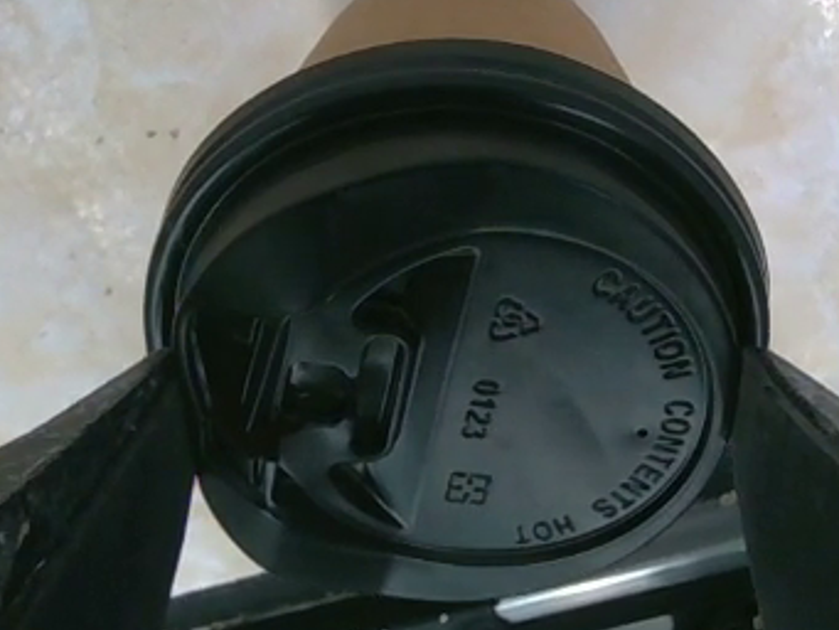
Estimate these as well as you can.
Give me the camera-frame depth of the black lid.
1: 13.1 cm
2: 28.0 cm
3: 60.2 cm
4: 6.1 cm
1
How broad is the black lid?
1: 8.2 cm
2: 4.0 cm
1
